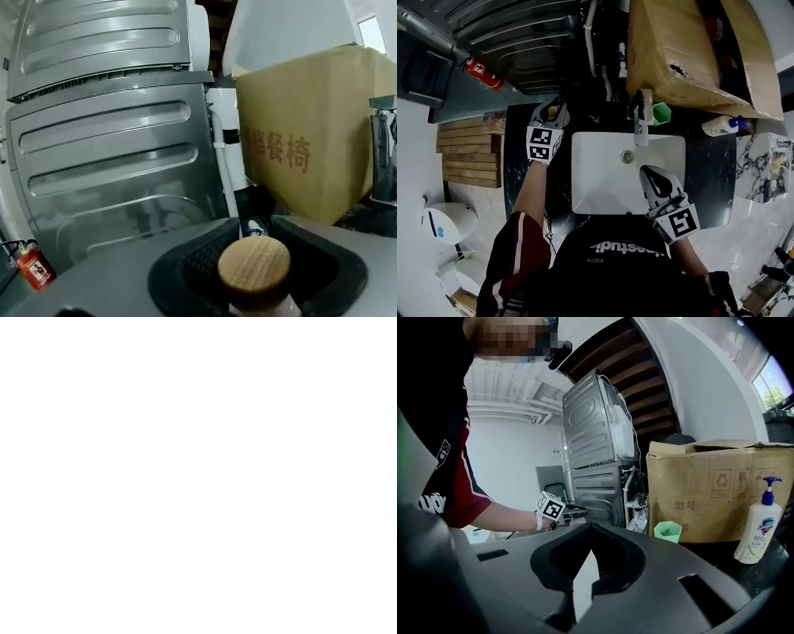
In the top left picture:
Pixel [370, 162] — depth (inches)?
7 inches
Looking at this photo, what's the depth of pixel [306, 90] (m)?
0.26 metres
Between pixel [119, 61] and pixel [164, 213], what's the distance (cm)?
33 centimetres
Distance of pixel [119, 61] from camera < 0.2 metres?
no
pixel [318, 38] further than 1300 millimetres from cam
no
